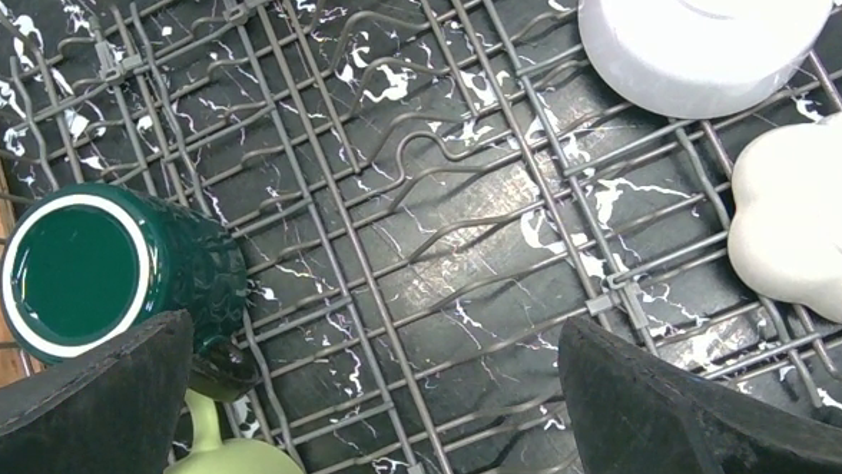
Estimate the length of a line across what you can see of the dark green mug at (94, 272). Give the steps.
Physical span ≈ 11.0 cm
Edge pixels: (2, 271), (245, 275)
Apparent span = √((245 − 2)² + (275 − 271)²) = 243 px
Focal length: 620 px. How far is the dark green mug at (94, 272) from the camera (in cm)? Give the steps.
Distance from the camera = focal length × physical span / apparent span = 620 × 11.0 / 243 = 28.1 cm
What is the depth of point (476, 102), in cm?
33.3
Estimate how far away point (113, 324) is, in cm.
25.3
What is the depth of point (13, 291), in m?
0.262
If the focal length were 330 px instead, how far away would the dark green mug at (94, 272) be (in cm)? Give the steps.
Distance from the camera = focal length × physical span / apparent span = 330 × 11.0 / 243 = 14.9 cm
